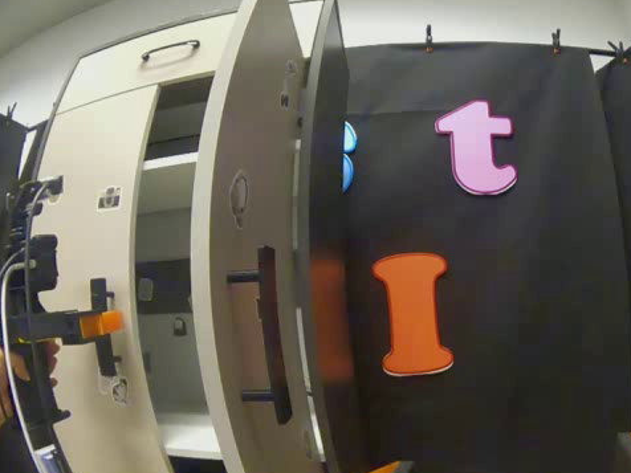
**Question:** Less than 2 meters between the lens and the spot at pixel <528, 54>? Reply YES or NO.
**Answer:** YES

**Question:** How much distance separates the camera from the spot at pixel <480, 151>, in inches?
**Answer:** The camera is 38.2 inches from the spot at pixel <480, 151>.

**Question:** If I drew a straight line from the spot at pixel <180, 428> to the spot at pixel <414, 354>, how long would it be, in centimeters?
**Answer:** It comes to 55.7 centimeters.

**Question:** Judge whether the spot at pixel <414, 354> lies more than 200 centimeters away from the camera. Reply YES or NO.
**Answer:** NO

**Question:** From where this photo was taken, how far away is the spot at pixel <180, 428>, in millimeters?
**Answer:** Approximately 635 millimeters.

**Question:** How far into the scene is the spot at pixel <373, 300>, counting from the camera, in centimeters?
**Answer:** It's 97.0 centimeters away.

